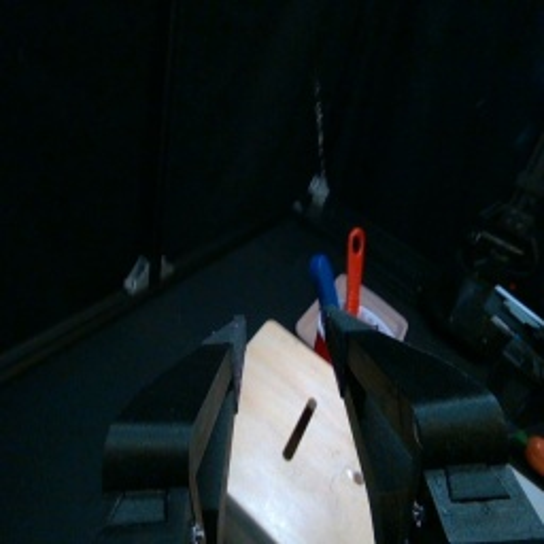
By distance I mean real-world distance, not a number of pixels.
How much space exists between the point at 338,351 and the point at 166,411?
68mm

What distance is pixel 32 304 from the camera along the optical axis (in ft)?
1.35

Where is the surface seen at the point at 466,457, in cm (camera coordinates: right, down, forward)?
(4.2, 3.0, 7.1)

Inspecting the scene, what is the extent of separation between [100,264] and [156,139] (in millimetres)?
156

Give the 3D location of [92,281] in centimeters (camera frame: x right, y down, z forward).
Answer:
(-25.5, 0.9, 46.9)

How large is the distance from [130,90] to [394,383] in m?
0.43

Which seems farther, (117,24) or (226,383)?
(117,24)

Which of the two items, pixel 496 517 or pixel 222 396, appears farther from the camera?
pixel 222 396

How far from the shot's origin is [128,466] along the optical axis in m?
0.07

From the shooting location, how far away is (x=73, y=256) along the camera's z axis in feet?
1.43

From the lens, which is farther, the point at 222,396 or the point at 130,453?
the point at 222,396

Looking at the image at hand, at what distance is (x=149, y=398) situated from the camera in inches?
3.27

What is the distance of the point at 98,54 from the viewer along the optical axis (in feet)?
1.20

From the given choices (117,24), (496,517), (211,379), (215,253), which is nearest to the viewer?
(496,517)

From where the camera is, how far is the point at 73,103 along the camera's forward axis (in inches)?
14.28

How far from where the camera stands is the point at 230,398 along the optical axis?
12.0 cm

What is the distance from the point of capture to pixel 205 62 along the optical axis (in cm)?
47.0

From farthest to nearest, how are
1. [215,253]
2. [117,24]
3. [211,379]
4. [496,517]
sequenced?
[215,253] → [117,24] → [211,379] → [496,517]

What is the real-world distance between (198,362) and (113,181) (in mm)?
406

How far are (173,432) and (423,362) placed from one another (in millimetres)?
67

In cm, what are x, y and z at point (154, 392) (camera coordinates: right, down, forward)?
(-3.1, 2.3, 8.6)

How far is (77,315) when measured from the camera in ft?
1.51
